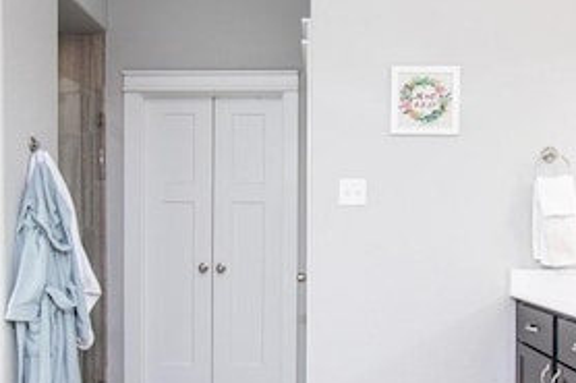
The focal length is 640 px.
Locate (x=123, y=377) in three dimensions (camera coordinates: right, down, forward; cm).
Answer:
(-98, 112, 385)

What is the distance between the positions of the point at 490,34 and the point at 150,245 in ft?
7.60

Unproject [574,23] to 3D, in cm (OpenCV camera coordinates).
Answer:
(120, -70, 264)

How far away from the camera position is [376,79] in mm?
2687

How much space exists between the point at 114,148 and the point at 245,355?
58.1 inches

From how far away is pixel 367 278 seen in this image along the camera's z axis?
105 inches

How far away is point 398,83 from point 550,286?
1.04 metres

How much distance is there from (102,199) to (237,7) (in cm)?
140

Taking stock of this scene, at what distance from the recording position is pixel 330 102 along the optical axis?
2699mm

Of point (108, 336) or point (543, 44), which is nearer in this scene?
point (543, 44)

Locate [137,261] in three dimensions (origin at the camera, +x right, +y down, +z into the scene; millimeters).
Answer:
(-892, 424, 3864)

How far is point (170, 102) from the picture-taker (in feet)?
12.9

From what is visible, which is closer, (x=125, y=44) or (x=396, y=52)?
(x=396, y=52)

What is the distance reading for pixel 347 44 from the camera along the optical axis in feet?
8.86

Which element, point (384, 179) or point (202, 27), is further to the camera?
point (202, 27)

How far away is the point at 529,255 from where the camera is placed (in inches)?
103

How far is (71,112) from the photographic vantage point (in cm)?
390

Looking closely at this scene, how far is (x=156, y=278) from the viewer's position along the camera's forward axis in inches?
154

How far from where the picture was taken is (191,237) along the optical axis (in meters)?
3.92

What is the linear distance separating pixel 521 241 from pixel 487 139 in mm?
446

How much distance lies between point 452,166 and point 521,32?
629 millimetres
